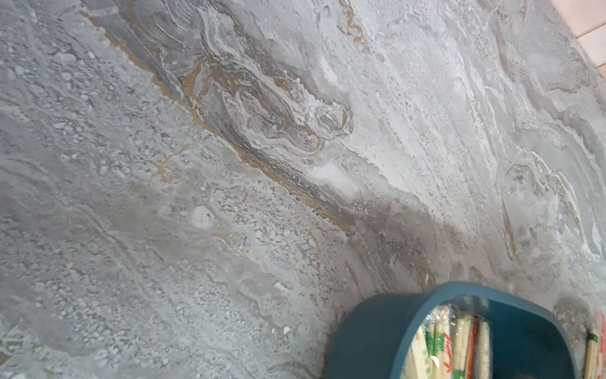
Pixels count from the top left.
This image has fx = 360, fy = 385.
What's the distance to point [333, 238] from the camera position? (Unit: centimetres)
20.7cm
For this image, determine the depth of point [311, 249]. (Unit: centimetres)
19.9cm
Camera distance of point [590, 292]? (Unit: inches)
14.0in
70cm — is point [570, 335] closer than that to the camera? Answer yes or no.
Yes
